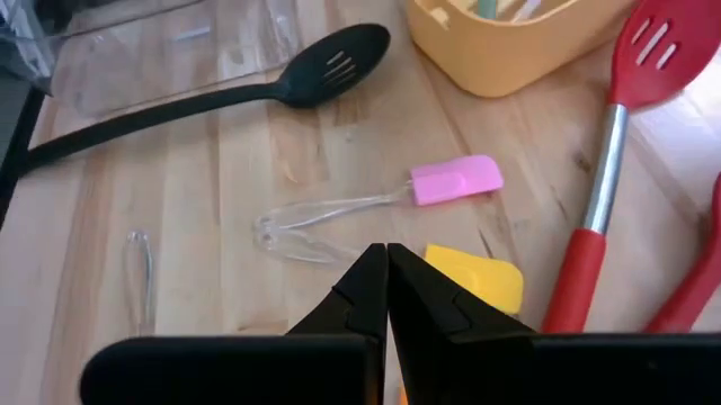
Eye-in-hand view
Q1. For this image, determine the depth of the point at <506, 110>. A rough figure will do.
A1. 28 centimetres.

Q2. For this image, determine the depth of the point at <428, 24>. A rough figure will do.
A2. 28 centimetres.

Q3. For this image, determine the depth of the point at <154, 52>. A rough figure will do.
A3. 38 centimetres.

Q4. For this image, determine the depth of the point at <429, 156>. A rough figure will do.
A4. 27 centimetres.

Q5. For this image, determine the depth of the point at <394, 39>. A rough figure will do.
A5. 33 centimetres.

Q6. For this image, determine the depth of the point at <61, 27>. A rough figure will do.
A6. 40 centimetres.

